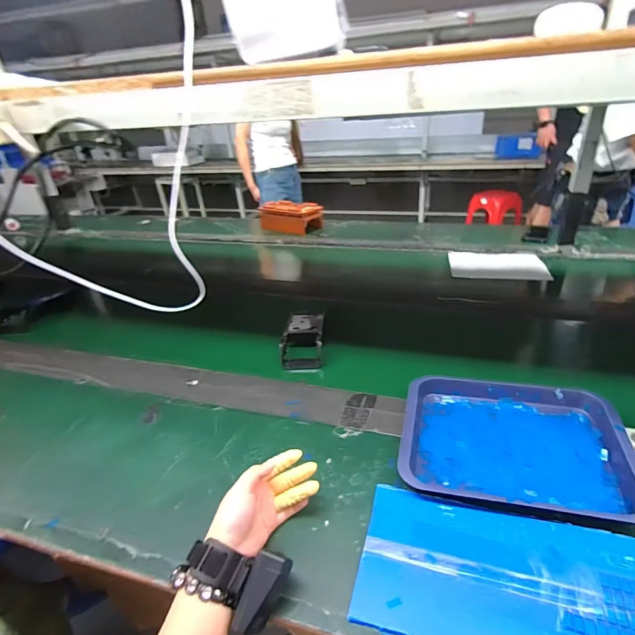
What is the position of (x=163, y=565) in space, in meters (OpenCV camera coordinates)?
(-0.173, 0.283, 0.426)

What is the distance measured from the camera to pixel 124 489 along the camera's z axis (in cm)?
52.0

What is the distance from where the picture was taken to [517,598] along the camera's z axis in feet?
1.089

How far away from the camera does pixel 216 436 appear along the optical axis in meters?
0.585

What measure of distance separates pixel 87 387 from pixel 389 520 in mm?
607

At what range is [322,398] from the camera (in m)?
0.626

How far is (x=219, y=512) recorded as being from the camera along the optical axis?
0.394 metres

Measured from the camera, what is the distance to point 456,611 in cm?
33.3

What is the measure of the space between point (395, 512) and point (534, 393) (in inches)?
11.42

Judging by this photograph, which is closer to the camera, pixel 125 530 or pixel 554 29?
pixel 554 29

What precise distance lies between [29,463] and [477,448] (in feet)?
2.151

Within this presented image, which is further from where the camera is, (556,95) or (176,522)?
(176,522)

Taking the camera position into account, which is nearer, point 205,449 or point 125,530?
point 125,530

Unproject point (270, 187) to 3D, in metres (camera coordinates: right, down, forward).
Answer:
(-0.276, -0.800, 2.504)

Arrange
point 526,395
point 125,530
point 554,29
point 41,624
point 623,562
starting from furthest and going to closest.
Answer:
point 41,624, point 526,395, point 125,530, point 554,29, point 623,562

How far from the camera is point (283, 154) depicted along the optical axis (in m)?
2.588

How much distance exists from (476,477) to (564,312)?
108.4cm

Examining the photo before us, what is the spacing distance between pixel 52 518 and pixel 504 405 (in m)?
0.647

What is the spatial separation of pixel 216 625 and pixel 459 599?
23.1 centimetres

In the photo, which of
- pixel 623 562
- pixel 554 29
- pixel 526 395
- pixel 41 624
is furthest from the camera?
pixel 41 624

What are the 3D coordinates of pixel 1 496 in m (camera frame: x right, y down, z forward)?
(-0.431, 0.251, 0.543)

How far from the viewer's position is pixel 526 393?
55.1 centimetres

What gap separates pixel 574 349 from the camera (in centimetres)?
166.0
